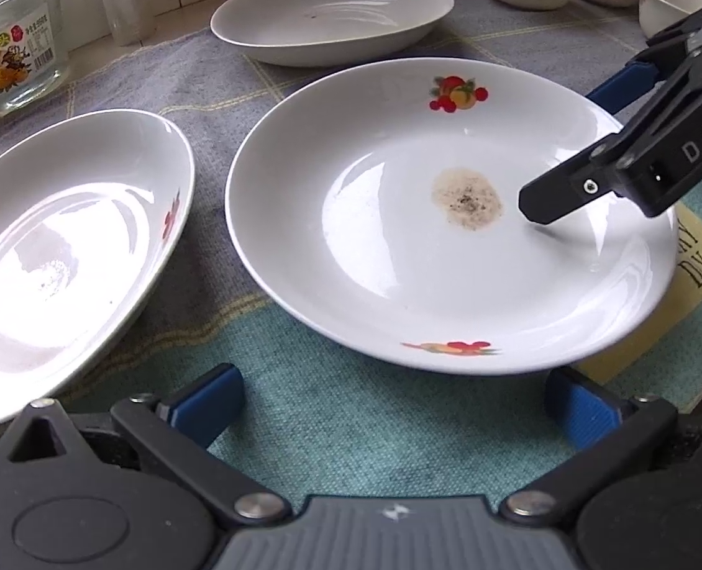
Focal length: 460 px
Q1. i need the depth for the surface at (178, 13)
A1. 41.5cm

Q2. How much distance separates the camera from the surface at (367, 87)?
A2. 22.2cm

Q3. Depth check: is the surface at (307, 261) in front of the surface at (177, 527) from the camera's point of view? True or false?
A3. False

